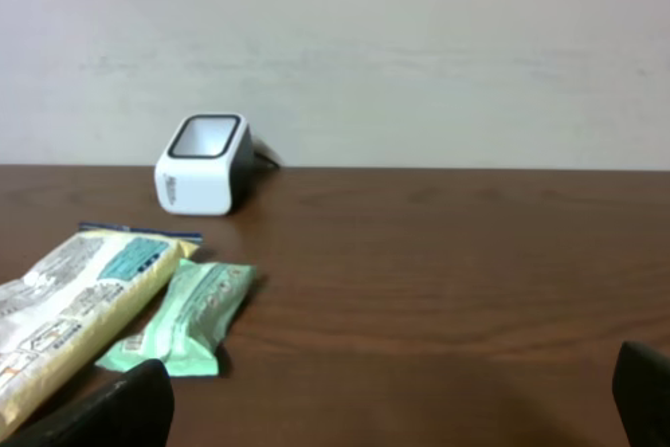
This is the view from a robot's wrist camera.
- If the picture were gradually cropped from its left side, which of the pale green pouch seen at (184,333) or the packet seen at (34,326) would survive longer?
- The pale green pouch.
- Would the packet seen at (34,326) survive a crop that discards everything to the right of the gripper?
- Yes.
